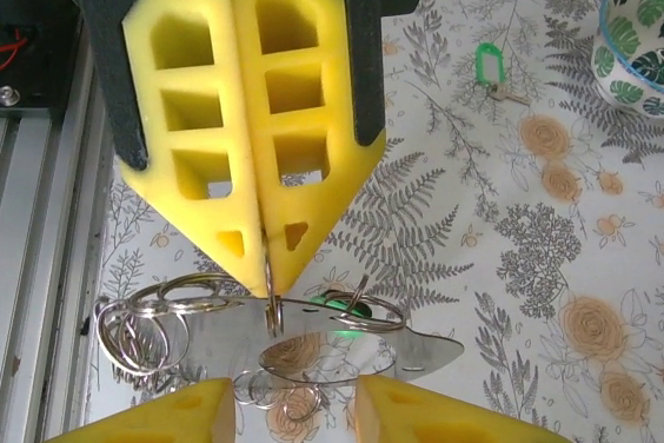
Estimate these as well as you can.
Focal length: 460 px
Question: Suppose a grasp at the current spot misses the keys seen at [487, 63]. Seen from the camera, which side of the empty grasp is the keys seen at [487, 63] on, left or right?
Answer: Right.

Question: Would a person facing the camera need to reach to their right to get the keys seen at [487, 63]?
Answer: No.

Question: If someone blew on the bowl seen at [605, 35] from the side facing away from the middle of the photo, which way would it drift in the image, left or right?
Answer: Left.

